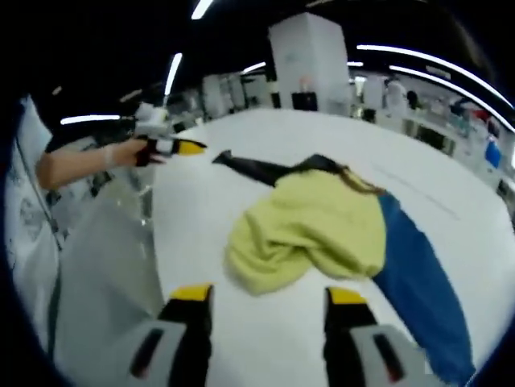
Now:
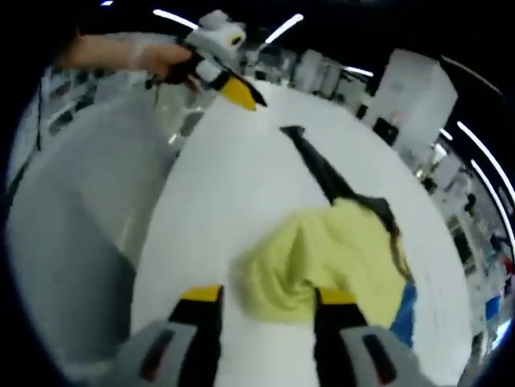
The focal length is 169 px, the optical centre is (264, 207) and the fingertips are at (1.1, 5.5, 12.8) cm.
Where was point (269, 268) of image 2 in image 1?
[243, 250]
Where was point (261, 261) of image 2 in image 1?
[236, 250]
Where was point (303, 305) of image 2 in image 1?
[284, 262]
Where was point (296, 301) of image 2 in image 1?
[276, 261]
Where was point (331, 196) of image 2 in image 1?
[272, 181]
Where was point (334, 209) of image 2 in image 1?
[277, 189]
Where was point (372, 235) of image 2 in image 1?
[322, 185]
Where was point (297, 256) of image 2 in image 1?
[257, 233]
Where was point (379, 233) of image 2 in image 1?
[327, 180]
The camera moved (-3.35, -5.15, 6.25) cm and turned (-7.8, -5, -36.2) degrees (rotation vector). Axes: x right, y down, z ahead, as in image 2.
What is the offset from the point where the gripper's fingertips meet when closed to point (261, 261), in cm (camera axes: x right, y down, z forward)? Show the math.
In image 1: (236, 250)
Lens distortion: small
Without the rotation = (236, 250) rotated by (7.8, 5, 36.2) degrees = (238, 208)
Disparity in y = 208 − 261 = -53 px
Pixels from centre = 208 − 207 = 1 px
Depth = (focal length × move down − pixels from centre × move ahead) ÷ disparity = (169 × (-5.15) − 1 × 6.25) ÷ (-53) = (-870.35 − 6.25) ÷ (-53) = -876.6 ÷ (-53) = 16.5 cm
Right of the camera ≈ -0.4 cm
Down from the camera ≈ 5.4 cm
Offset = (right, down, depth) − fingertips = (-0.4, 5.4, 16.5) − (1.1, 5.5, 12.8) = (-1.5, -0.1, 3.7) cm
Between the fingers? no
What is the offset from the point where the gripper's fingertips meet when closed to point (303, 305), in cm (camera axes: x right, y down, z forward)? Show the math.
In image 1: (284, 262)
Lens distortion: too large to triangulate
Depth ≈ 14.3 cm
Right of the camera ≈ 3.8 cm
Down from the camera ≈ 9.5 cm
Offset = (right, down, depth) − fingertips = (3.8, 9.5, 14.3) − (1.1, 5.5, 12.8) = (2.7, 4.0, 1.5) cm
Between the fingers? no
